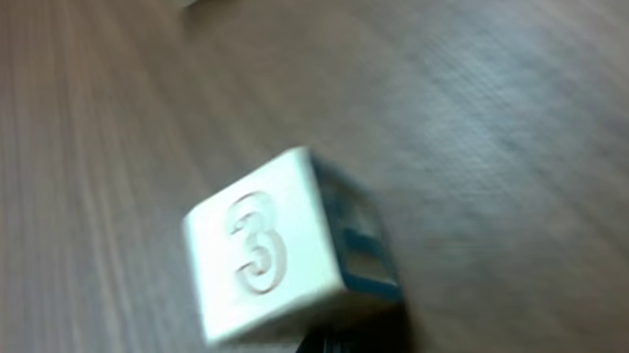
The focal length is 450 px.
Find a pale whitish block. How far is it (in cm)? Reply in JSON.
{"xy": [292, 269], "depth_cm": 7.9}
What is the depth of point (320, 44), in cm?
13.3
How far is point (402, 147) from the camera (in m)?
0.109
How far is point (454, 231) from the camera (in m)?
0.097
